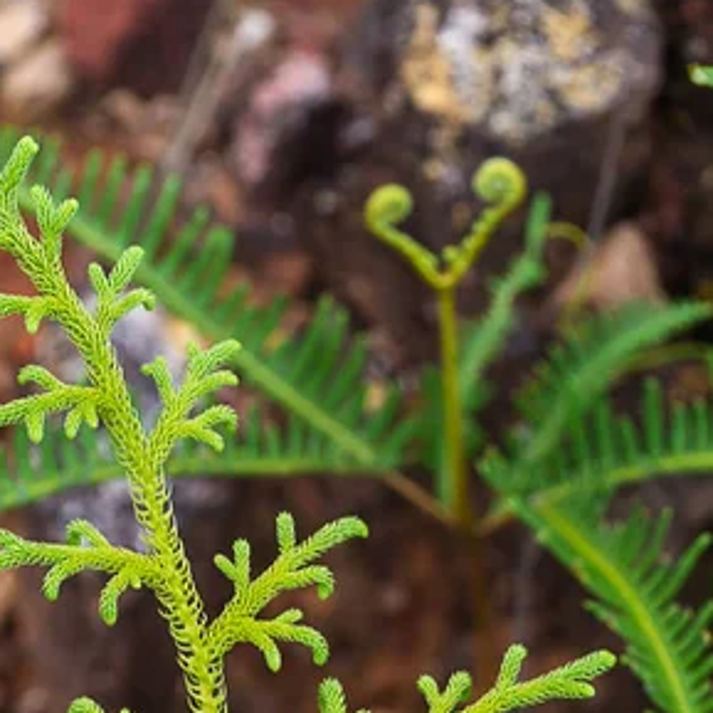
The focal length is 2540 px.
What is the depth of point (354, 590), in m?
0.539
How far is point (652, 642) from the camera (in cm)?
42.5
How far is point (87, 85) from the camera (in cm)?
60.9
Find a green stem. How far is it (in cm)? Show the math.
Pixel: (452, 413)
Edge pixels: (445, 284), (460, 529)
Span in the image = √((460 - 445)² + (529 - 284)²) = 245 px
True span ≈ 4.7 cm
Distance = focal length · true span / span in the image = 2540 · 4.7 / 245 = 48.7 cm
